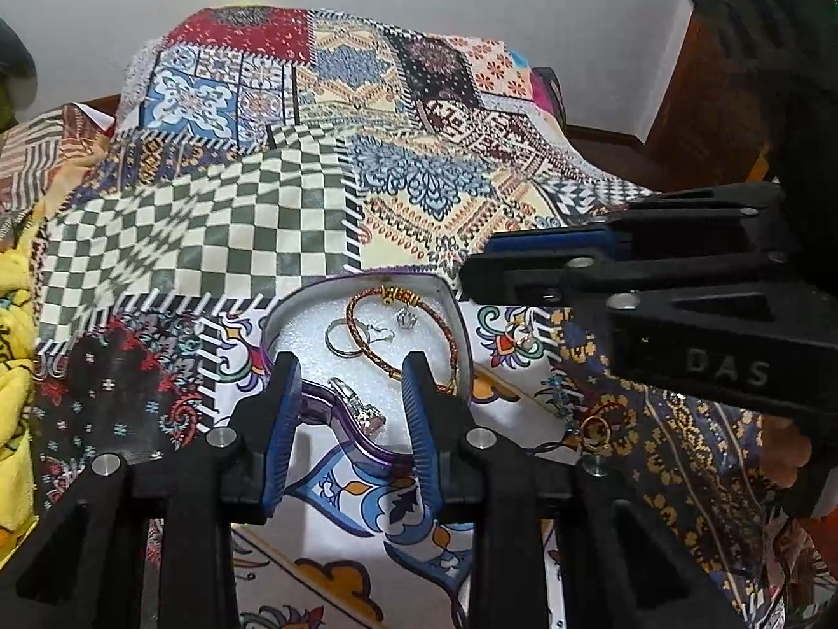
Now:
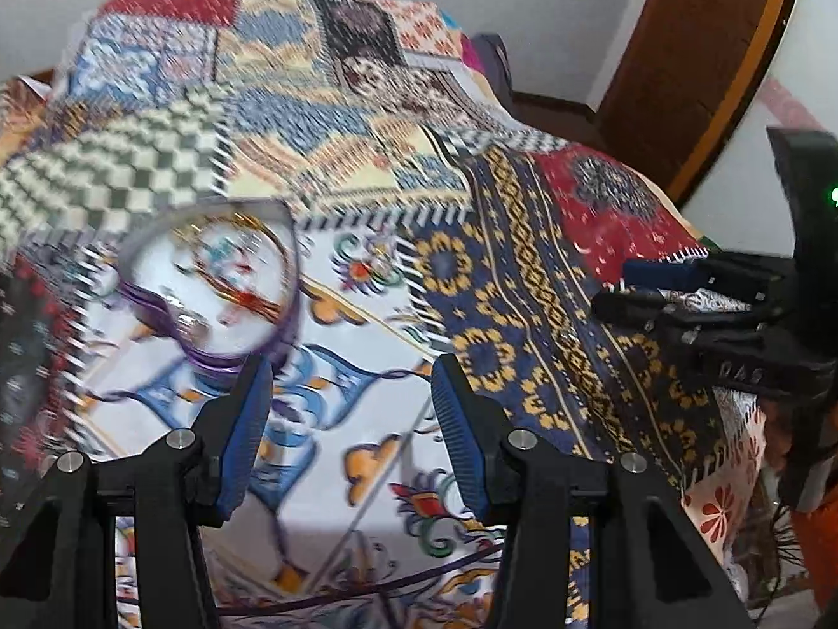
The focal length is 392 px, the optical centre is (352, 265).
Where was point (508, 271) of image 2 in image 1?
hidden
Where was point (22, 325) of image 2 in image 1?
[126, 401]
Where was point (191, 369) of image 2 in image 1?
[351, 458]
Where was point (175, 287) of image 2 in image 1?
[340, 376]
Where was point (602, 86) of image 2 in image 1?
[649, 118]
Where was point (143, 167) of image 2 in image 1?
[263, 225]
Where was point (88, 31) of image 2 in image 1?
[157, 61]
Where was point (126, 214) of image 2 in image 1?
[250, 280]
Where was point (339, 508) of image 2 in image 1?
hidden
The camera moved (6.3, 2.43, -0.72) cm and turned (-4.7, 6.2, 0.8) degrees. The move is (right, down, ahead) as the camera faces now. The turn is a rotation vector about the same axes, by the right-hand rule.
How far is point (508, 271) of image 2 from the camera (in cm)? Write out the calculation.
Match in image 1: hidden, so can't triangulate
Depth by eye ≈ 26.6 cm
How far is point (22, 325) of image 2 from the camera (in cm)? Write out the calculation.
Match in image 1: (126, 401)
Lens distortion: too large to triangulate
Depth by eye ≈ 16.9 cm
